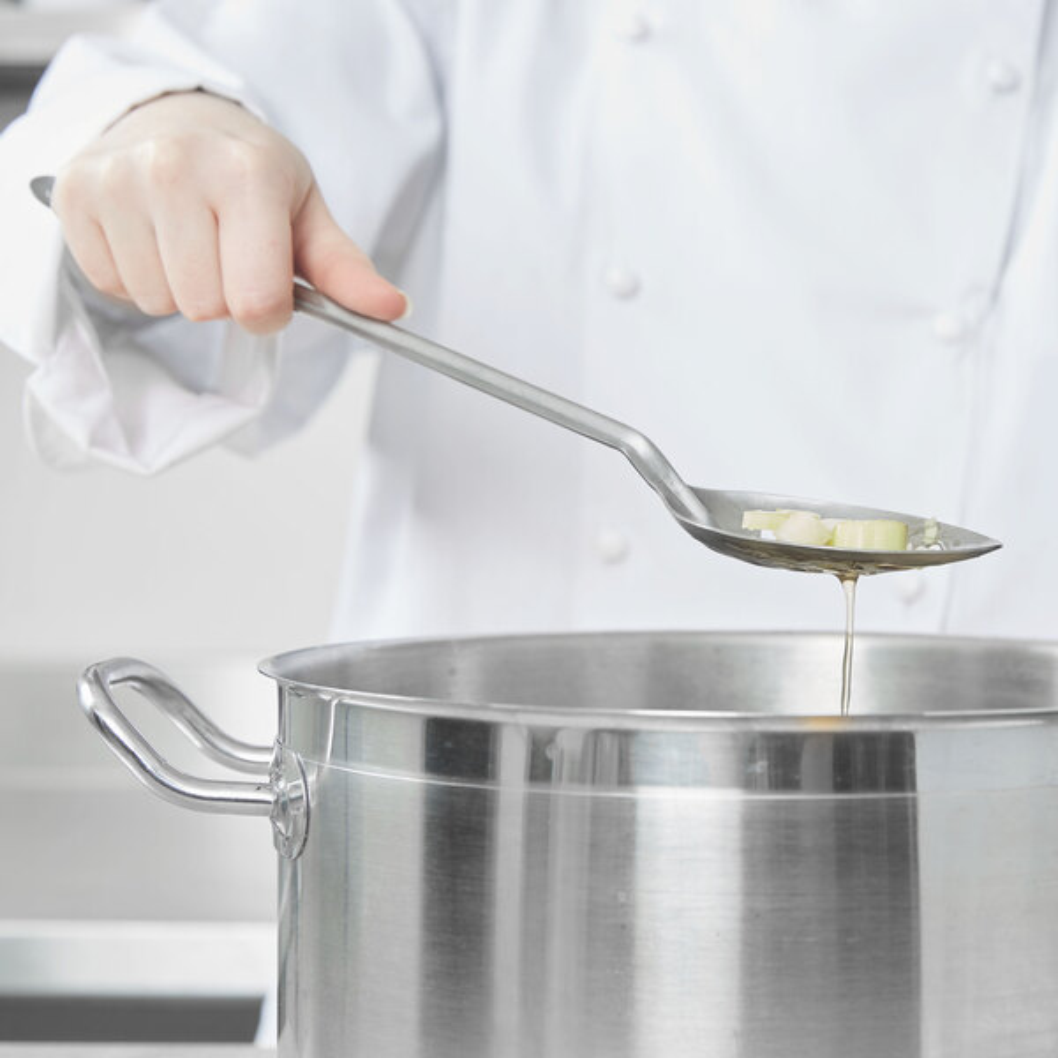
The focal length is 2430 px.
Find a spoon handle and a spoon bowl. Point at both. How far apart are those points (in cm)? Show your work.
Spoon handle: at (496, 388), depth ≈ 79.3 cm
Spoon bowl: at (820, 556), depth ≈ 79.5 cm
Offset in the image plane ≈ 11.9 cm
Depth offset = 79.5 - 79.3 = 0.2 cm
Straight-line distance = √(offset in the image plane² + depth offset²) = √(11.9² + 0.2²) = 11.9 cm
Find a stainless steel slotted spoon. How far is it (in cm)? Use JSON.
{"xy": [651, 466], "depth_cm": 82.0}
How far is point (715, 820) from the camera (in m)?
0.610
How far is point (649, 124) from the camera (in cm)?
108.5
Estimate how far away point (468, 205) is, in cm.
109.3
